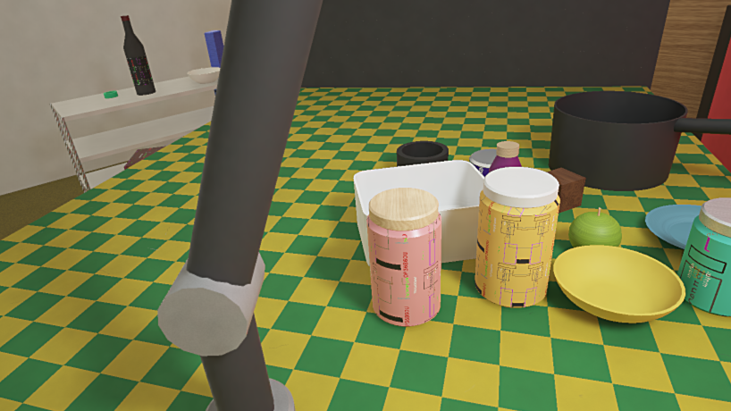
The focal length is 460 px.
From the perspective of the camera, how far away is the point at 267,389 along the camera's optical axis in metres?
0.375

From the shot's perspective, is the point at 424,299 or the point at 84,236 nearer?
the point at 424,299

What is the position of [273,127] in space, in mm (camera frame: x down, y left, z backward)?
(-44, 51, -258)

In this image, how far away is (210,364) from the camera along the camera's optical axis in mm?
338

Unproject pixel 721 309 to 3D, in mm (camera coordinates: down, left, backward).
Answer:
(110, -375, -497)

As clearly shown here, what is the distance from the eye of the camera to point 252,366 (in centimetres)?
35.0

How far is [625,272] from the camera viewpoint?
56.2 cm

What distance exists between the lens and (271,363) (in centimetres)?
48.3

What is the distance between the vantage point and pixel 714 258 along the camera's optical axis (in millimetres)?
482

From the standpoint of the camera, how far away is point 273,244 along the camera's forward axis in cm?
69.3

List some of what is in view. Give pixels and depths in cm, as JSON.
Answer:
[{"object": "jar", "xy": [516, 236], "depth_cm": 48.7}, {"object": "bowl", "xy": [618, 283], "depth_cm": 55.8}, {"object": "pot", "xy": [625, 144], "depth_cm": 73.4}]

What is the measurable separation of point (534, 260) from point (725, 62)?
1154 millimetres

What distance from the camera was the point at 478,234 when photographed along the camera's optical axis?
532 mm

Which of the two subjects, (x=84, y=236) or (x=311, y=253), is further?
(x=84, y=236)

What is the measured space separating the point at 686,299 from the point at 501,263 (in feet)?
0.693

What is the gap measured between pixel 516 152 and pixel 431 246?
25.1 cm

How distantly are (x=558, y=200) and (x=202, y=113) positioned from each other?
6.619 ft

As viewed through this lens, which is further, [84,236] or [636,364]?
[84,236]
